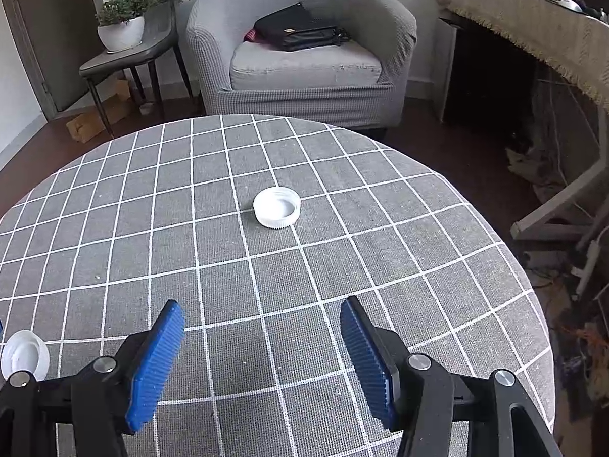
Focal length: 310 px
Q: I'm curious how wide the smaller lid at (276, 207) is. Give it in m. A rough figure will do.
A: 0.03
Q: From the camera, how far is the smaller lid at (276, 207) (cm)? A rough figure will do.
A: 21
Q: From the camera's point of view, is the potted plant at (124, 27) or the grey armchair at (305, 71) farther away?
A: potted plant
